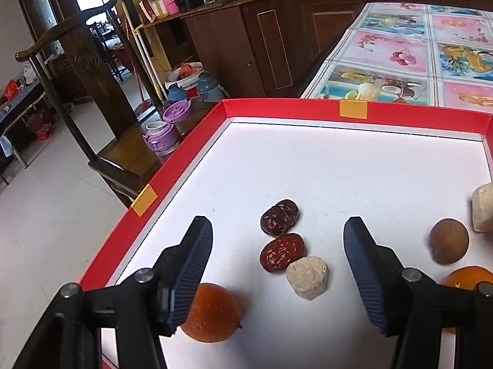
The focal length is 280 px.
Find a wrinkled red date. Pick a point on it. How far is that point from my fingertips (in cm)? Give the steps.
Where the fingertips would meet: pixel (277, 221), depth: about 13.1 cm
Wrinkled red date: pixel (284, 249), depth: about 14.8 cm
Ahead = object depth - fingertip depth = 14.8 - 13.1 = 1.7 cm
Right of the fingertips: about 0.4 cm
Down from the fingertips: about 2.1 cm
Distance = sqrt(ahead^2 + right^2 + down^2) = sqrt(1.7^2 + 0.4^2 + 2.1^2) = 2.7 cm
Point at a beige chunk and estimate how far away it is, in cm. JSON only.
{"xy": [307, 275], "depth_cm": 13.2}
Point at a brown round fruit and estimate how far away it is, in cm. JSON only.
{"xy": [448, 235], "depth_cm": 12.3}
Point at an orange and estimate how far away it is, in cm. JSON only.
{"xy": [215, 315], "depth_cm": 11.3}
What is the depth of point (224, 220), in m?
0.194
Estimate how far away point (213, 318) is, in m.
0.112
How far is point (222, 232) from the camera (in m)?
0.186
